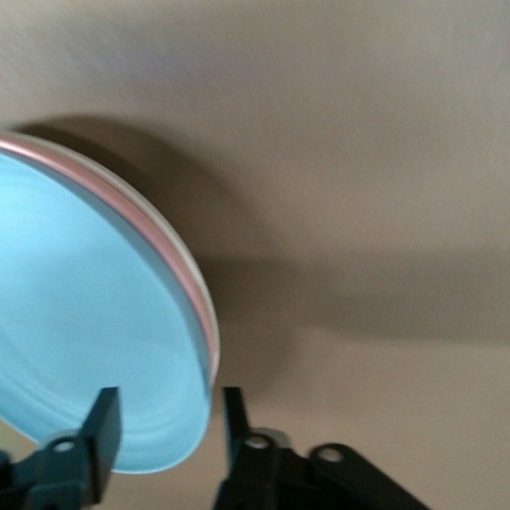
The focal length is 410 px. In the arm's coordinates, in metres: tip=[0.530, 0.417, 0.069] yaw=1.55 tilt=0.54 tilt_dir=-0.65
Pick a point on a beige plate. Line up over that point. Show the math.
Beige plate: at (215, 338)
Spot straight below the gripper: (217, 307)
Error right in the picture ≈ 0.011 m
Error up in the picture ≈ 0.017 m (measured parallel to the ground, though from here the point appears below the landing spot)
Picture right, in the arm's axes = (cos(yaw), sin(yaw)) = (cos(1.55), sin(1.55)) = (0.021, 1.000)
Picture up, in the arm's axes = (-sin(yaw), cos(yaw)) = (-1.000, 0.021)
Move = error right × picture right + error up × picture up = 0.011 × (0.021, 1.000) + 0.017 × (-1.000, 0.021) = (-0.017, 0.011) m
Goal = tip + move = (0.530, 0.417) + (-0.017, 0.011) = (0.513, 0.428) m
Distance to move = √((-0.017)² + 0.011²) = 0.02025 m
Lined up before the move (within 0.02 m)? 0.02025 ≥ 0.02, so no
